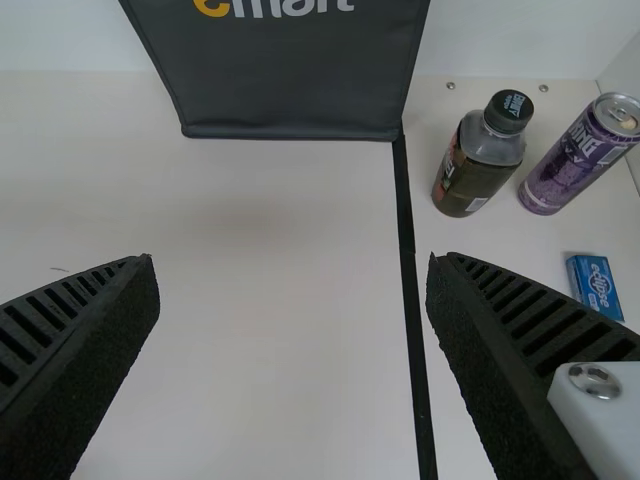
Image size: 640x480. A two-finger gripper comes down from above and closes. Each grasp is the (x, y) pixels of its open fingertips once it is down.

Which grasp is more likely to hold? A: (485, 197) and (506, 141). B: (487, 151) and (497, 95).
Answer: B

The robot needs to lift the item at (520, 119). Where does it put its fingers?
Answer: [[457, 114], [541, 143]]

